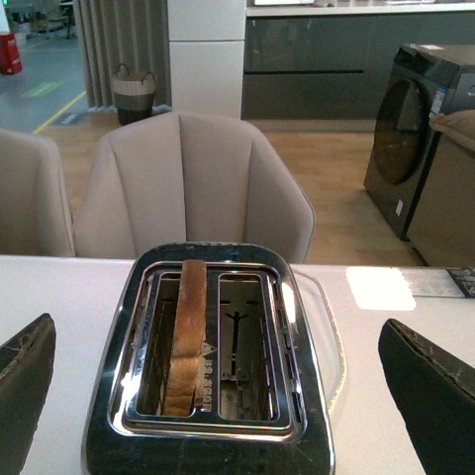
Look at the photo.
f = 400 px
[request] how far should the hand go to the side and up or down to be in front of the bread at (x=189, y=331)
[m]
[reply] In the plane perpendicular to the gripper's axis, the tool must move to align with the bread at (x=189, y=331) by 0.005 m to the left and 0.108 m down.
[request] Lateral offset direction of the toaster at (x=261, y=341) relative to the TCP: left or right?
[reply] To bring the tool in line with the toaster at (x=261, y=341), nudge it right.
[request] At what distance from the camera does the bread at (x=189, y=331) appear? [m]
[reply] The bread at (x=189, y=331) has a depth from the camera of 0.255 m.
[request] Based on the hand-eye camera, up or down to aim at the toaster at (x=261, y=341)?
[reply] In my own camera frame, to point at the toaster at (x=261, y=341) I have to go down.
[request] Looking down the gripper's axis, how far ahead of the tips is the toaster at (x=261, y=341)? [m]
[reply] The gripper's remaining advance to be level with the toaster at (x=261, y=341) is 0.160 m.
